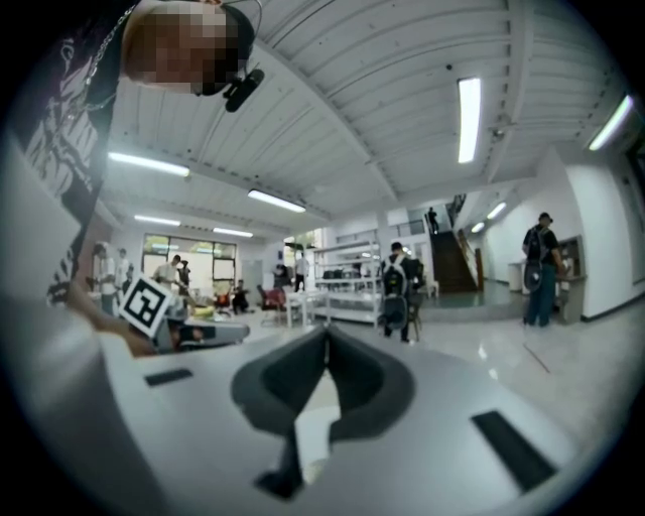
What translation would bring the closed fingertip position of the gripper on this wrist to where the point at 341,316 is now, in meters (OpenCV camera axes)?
(0.315, 1.418, 3.237)

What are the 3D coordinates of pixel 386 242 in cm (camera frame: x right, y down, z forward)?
(137.6, -26.6, 340.6)

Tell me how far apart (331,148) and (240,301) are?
4989 millimetres

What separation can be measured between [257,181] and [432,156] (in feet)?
10.318

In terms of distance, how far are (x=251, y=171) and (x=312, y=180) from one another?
1134 mm

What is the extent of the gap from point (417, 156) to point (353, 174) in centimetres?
114.5

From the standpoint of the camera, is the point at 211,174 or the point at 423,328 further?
the point at 423,328

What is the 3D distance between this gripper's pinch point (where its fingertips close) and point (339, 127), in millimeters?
1895

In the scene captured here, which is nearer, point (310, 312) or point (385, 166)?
point (385, 166)

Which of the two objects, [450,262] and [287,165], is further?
[450,262]

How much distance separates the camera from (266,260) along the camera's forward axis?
5849 millimetres

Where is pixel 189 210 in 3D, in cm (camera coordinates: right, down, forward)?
(-357.8, -113.2, 303.6)

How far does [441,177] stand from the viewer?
247.7 centimetres

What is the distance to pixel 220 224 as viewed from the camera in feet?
13.233

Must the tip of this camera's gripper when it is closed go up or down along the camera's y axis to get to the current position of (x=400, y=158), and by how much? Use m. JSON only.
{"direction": "up", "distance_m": 1.607}

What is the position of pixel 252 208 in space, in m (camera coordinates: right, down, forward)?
(-1.975, -1.196, 3.628)

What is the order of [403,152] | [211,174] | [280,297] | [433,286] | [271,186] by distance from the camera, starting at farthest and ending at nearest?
[433,286] → [280,297] → [271,186] → [211,174] → [403,152]

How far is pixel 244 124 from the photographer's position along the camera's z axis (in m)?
1.347

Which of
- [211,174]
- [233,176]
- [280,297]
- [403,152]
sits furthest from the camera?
[280,297]

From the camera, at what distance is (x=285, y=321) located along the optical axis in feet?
11.763

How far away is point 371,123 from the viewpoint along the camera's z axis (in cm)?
148.1

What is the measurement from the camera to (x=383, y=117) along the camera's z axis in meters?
1.376

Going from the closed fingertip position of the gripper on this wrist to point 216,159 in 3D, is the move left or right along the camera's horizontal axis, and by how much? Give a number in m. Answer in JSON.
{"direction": "left", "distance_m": 1.725}

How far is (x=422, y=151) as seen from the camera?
1.864m

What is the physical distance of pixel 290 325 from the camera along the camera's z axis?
3.062 metres

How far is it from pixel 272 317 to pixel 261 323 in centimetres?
47.5

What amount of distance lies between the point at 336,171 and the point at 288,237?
327.9 centimetres
